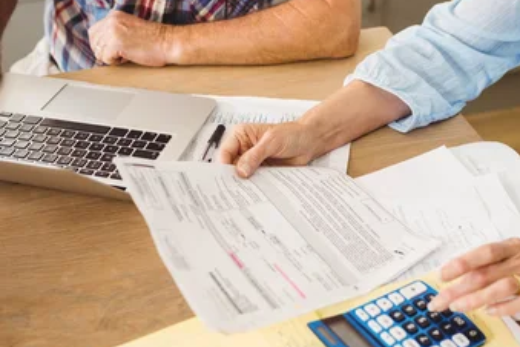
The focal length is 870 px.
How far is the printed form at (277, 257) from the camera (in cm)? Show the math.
Edges: (150, 232), (438, 245)
Real size across the view ~ 30.8 cm
Size in pixels = sqrt((438 - 150)**2 + (245 - 232)**2) = 288 px
Distance = focal length * real size / size in pixels = 870 * 30.8 / 288 = 93.0 cm
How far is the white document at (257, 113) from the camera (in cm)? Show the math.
Edges: (196, 135), (350, 148)
Real size across the view ~ 21.9 cm
Size in pixels = sqrt((350 - 196)**2 + (148 - 135)**2) = 155 px
Distance = focal length * real size / size in pixels = 870 * 21.9 / 155 = 122.9 cm
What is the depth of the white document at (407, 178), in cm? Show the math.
Edges: (373, 196), (461, 163)
Real size across the view ~ 11.8 cm
Size in pixels = sqrt((461 - 373)**2 + (196 - 163)**2) = 94 px
Distance = focal length * real size / size in pixels = 870 * 11.8 / 94 = 109.2 cm
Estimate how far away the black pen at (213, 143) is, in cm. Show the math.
Edges: (221, 124), (206, 161)
Real size across the view ~ 5.4 cm
Size in pixels = sqrt((221 - 206)**2 + (161 - 124)**2) = 40 px
Distance = focal length * real size / size in pixels = 870 * 5.4 / 40 = 117.5 cm
